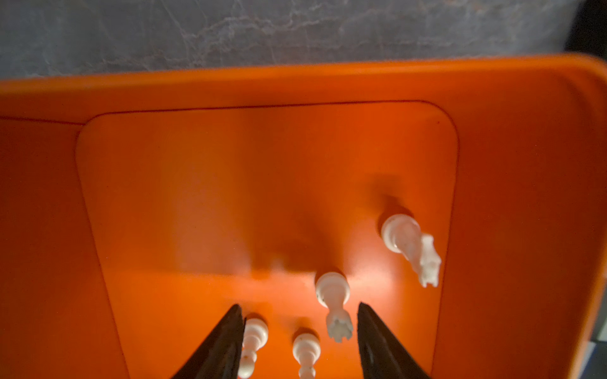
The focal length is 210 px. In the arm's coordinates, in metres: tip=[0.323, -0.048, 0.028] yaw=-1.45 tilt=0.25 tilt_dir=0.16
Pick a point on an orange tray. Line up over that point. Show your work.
Orange tray: at (190, 190)
Where the gripper would land: (300, 285)
Error right in the image ≈ -0.054 m
Error up in the image ≈ 0.049 m
Image right, in the arm's axes = (cos(yaw), sin(yaw)) = (cos(-1.45), sin(-1.45)) = (0.121, -0.993)
Image up, in the arm's axes = (-sin(yaw), cos(yaw)) = (0.993, 0.121)
Move = error right × image right + error up × image up = -0.054 × (0.121, -0.993) + 0.049 × (0.993, 0.121) = (0.042, 0.060) m
Target = tip + move = (0.323, -0.048) + (0.042, 0.060) = (0.365, 0.012) m
Distance to move = √(0.042² + 0.060²) = 0.073 m
Lined up before moving (within 0.02 m)? 0.073 ≥ 0.02, so no
